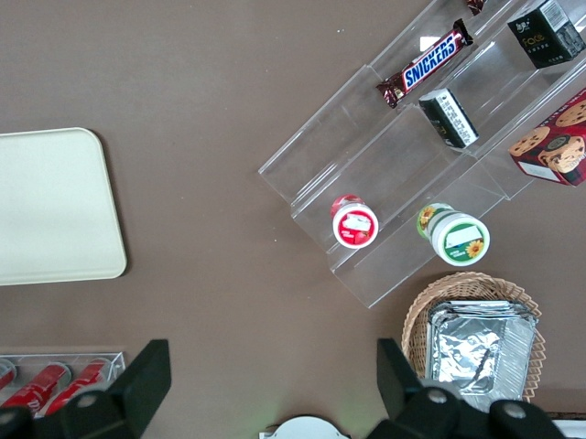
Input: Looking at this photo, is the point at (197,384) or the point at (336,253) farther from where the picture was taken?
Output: The point at (197,384) is the more distant one.
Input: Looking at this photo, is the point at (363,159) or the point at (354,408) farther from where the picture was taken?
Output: The point at (354,408) is the more distant one.
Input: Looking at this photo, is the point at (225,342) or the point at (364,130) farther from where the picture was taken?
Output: The point at (225,342) is the more distant one.
